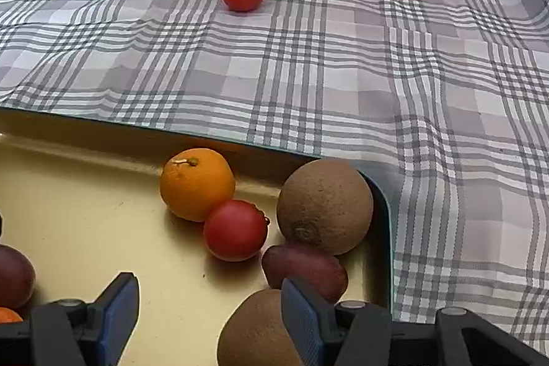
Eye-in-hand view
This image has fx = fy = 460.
What's the distance from my viewpoint to the red tomato at pixel (236, 229)?
(A) 24.9 centimetres
(B) 40.3 centimetres
Answer: (A)
Any idea how wide the red tomato at pixel (236, 229) is?
(A) 18.8 centimetres
(B) 10.6 centimetres
(C) 3.4 centimetres
(D) 6.0 centimetres
Answer: (C)
teleop here, will the kiwi at pixel (325, 201) fit between the pads at 2 centimetres open?
(A) Yes
(B) No
Answer: (B)
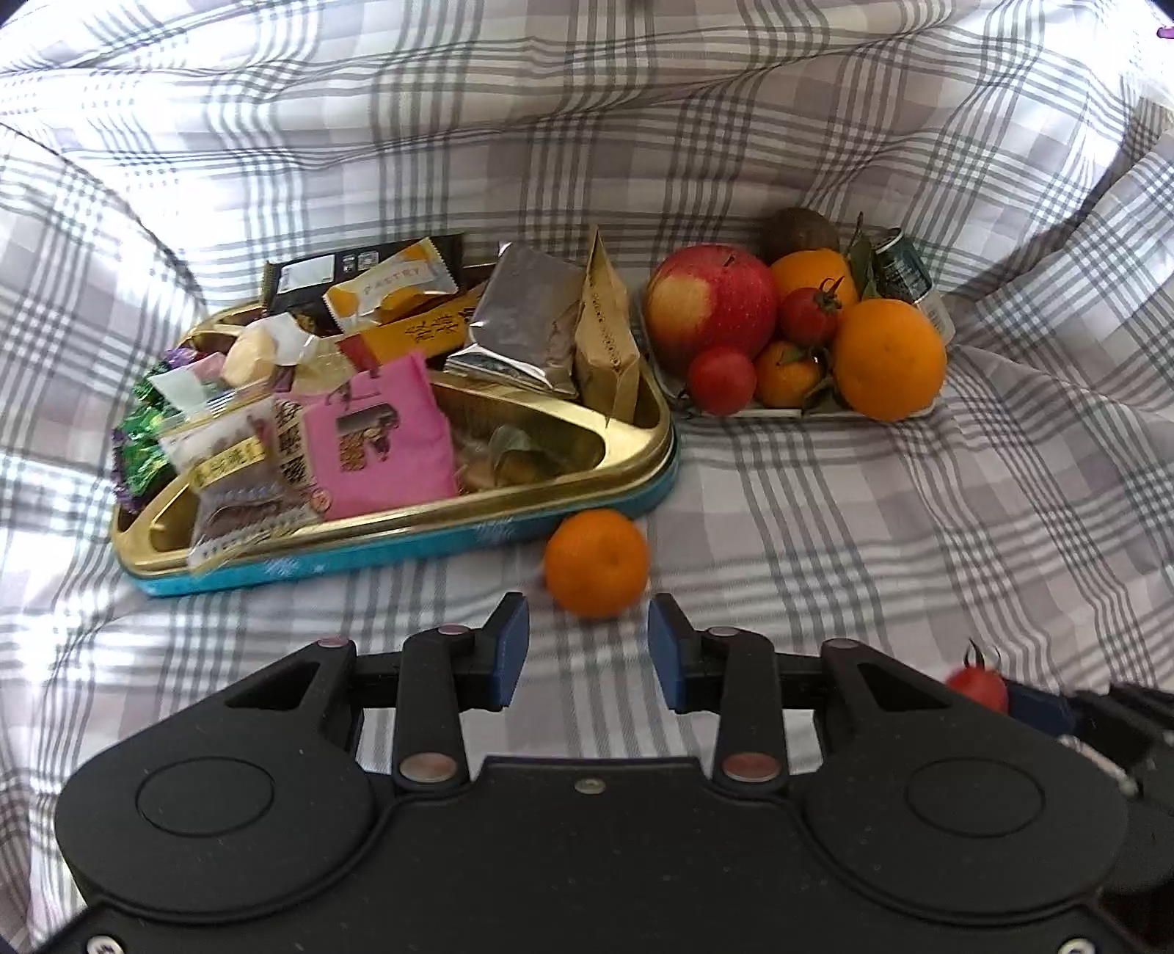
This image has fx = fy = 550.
What's the distance from my viewpoint to the apple at pixel (711, 296)?
(A) 41.6 centimetres
(B) 66.5 centimetres
(C) 26.0 centimetres
(D) 16.2 centimetres
Answer: (C)
Any idea how wide the tomato at pixel (719, 379) is?
(A) 6.9 centimetres
(B) 3.5 centimetres
Answer: (B)
